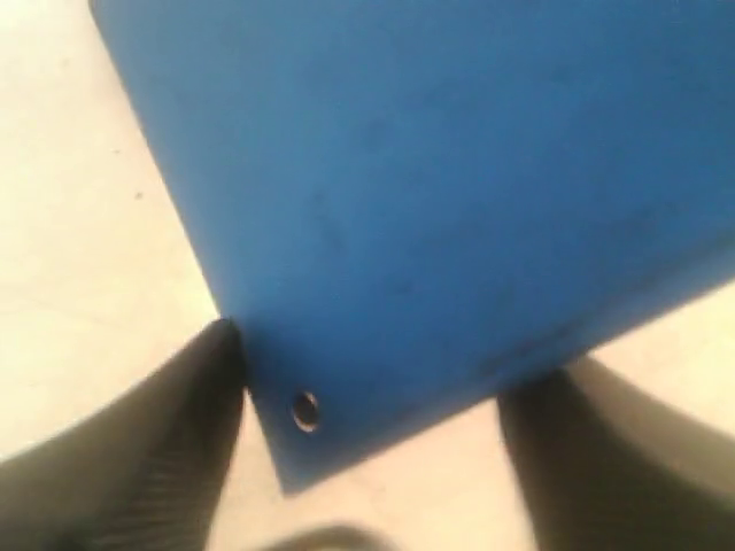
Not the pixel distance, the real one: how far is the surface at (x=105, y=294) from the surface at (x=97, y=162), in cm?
Around 3.9cm.
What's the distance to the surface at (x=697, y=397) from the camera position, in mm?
It's roughly 137mm from the lens.
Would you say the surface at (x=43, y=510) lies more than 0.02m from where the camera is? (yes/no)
yes
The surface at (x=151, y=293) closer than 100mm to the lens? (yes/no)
no
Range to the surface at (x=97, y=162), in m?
0.164m or so.
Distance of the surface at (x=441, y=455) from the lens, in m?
Roughly 0.139m.
